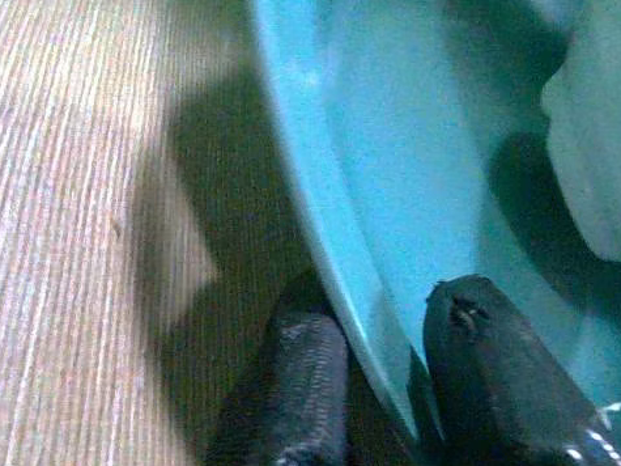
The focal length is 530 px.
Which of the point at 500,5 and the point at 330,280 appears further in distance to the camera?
the point at 500,5

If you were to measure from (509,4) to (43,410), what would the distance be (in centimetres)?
17.0

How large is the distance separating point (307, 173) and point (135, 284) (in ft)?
0.126

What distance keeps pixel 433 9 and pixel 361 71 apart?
0.043 meters

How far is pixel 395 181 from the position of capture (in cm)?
11.1

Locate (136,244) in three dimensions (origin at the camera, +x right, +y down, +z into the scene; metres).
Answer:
(-0.030, 0.002, 0.096)

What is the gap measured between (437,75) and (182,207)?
0.074m

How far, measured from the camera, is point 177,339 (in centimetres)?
8.9

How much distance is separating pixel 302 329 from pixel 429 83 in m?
0.084

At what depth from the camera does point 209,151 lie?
11.7cm

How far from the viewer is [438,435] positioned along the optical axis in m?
0.072

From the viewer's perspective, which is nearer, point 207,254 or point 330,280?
point 330,280

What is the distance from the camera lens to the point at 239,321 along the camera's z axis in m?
0.097

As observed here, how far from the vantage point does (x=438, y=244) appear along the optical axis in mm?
113

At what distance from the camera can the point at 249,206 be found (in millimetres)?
113

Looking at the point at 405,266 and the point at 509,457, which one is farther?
the point at 405,266

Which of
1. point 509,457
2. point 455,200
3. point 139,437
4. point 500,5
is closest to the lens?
point 509,457

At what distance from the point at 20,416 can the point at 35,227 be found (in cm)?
3.0

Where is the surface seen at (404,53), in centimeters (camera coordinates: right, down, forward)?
(2.3, -4.3, 12.9)

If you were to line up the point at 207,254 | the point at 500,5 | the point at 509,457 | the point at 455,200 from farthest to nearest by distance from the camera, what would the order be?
the point at 500,5, the point at 455,200, the point at 207,254, the point at 509,457

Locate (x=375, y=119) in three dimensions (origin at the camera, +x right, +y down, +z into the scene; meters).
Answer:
(0.014, -0.024, 0.115)

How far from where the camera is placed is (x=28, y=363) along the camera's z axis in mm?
77

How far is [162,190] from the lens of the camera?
105mm
